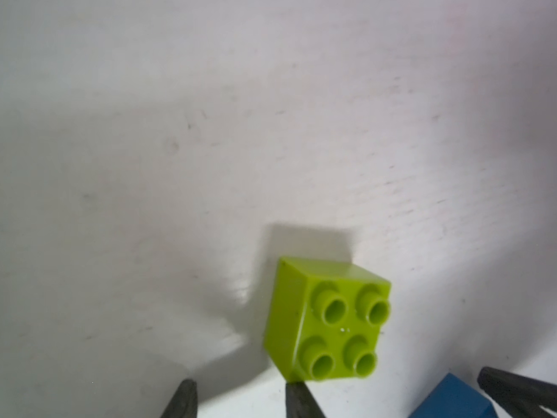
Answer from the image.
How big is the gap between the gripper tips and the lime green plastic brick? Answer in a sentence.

The lime green plastic brick is 1.7 inches away.

